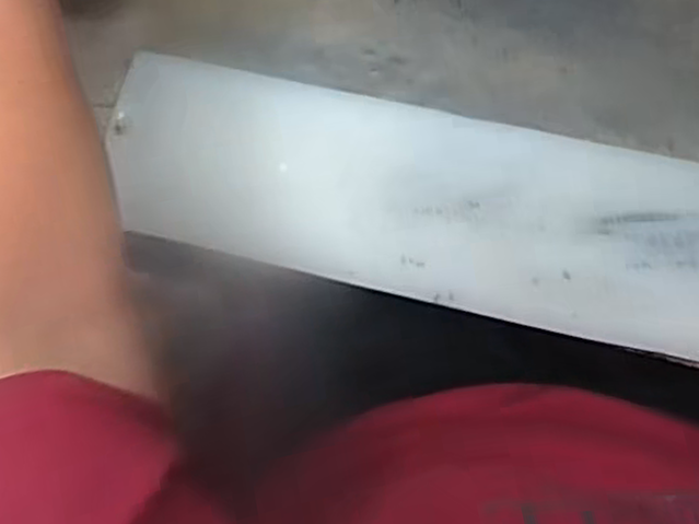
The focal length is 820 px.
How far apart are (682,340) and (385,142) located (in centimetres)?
17.2

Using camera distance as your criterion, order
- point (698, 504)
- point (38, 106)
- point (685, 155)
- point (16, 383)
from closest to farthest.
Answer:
point (16, 383), point (38, 106), point (698, 504), point (685, 155)

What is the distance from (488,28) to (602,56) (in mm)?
60

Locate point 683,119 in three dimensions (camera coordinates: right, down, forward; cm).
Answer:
(16.7, -7.1, 39.4)

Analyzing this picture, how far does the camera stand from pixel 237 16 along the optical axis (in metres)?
0.428

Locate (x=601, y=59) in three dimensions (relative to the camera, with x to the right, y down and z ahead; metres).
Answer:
(0.128, -0.103, 0.403)

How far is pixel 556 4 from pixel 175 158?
21.0cm

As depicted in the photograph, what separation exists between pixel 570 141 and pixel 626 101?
0.035 m

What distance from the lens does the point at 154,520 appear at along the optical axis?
0.234 meters

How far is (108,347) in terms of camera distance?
0.949 ft

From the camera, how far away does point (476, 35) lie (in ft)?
1.350

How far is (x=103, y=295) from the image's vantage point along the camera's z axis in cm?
29.6

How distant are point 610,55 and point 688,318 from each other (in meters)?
0.136

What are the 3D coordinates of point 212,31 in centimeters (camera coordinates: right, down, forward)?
(-7.2, -12.2, 42.9)

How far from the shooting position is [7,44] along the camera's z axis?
28.9 centimetres

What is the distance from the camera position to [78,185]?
0.301 m

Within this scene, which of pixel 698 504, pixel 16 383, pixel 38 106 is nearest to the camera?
pixel 16 383

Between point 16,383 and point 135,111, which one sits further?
point 135,111

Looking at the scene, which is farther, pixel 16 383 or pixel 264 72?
pixel 264 72

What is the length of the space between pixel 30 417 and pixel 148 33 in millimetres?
244

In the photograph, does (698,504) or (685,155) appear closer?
(698,504)

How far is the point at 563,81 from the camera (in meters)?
0.405

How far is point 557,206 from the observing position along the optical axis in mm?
395
